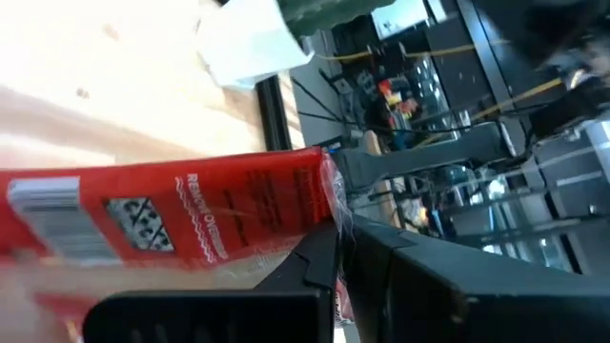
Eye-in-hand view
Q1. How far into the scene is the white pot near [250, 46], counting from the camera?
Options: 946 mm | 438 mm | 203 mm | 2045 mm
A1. 438 mm

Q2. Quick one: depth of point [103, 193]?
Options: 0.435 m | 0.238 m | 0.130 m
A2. 0.130 m

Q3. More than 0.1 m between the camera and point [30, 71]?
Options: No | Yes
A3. Yes

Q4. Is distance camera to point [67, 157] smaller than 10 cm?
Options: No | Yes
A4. No

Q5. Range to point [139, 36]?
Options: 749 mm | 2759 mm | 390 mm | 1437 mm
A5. 390 mm

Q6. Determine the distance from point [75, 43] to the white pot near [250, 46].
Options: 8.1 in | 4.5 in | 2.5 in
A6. 8.1 in

